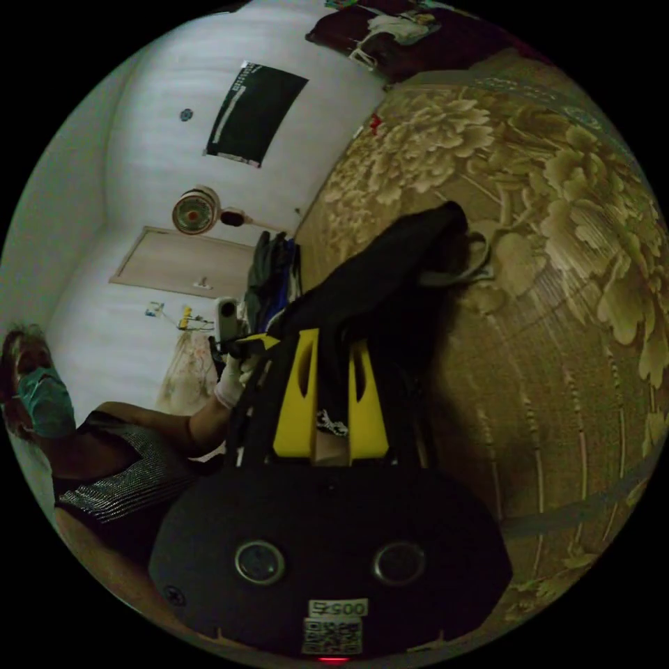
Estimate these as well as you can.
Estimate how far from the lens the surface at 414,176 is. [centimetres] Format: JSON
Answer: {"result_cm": 28.5}
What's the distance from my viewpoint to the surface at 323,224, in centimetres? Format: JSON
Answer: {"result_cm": 62.3}
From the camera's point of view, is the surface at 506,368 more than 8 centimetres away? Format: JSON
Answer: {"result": true}
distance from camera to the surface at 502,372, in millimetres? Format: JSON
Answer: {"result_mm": 164}
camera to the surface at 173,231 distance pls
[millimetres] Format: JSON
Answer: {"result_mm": 2092}
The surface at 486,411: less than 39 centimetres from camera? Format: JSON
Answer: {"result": true}
